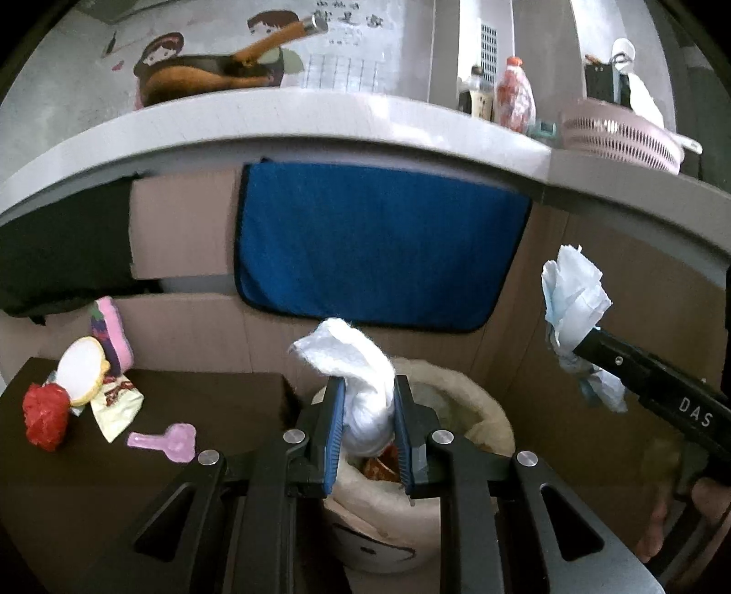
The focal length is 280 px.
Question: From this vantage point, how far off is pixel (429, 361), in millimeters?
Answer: approximately 424 mm

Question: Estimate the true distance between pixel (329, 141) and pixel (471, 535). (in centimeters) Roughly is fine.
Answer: approximately 33 cm

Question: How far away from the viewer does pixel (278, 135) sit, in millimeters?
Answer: approximately 226 mm

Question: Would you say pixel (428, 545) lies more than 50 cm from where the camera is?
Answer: no

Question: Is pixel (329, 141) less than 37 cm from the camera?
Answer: yes

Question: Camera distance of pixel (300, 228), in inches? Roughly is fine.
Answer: approximately 11 in

